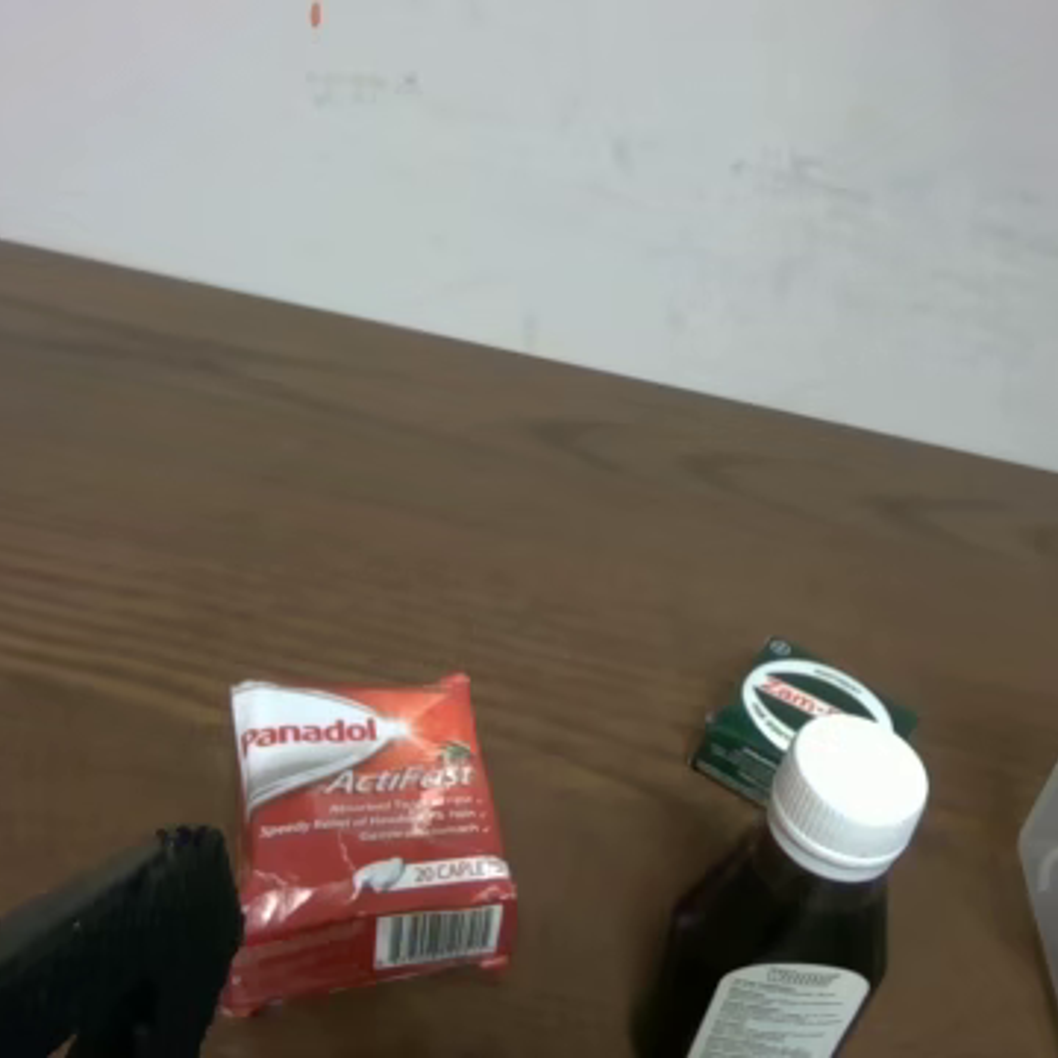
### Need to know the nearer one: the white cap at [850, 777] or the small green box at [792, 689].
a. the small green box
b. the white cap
b. the white cap

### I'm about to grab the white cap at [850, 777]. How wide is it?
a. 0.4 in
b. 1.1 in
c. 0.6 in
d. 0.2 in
b. 1.1 in

